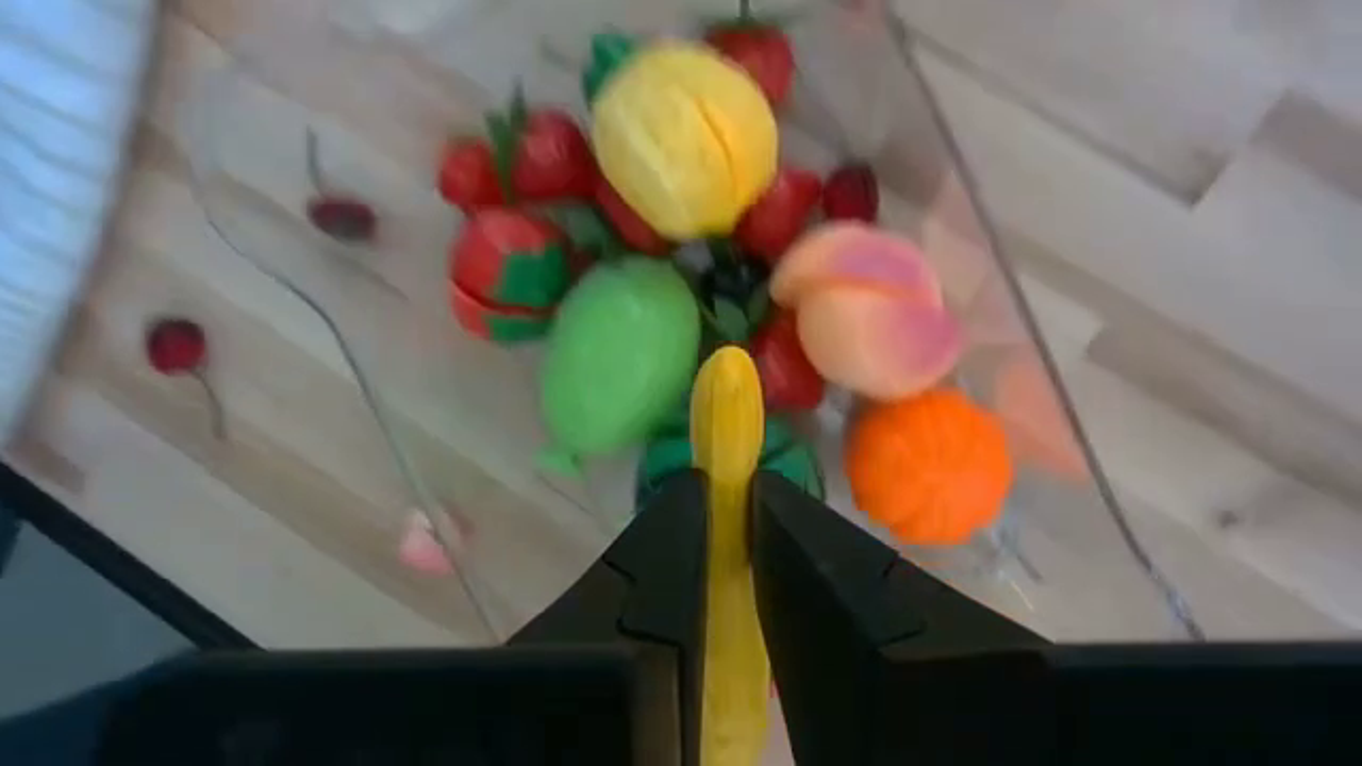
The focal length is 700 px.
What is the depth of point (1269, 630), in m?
0.242
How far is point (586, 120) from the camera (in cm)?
25.6
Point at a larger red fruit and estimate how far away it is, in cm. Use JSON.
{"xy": [754, 43], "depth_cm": 21.3}
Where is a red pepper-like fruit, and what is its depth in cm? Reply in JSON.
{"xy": [792, 381], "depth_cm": 22.6}
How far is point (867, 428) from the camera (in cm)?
22.7
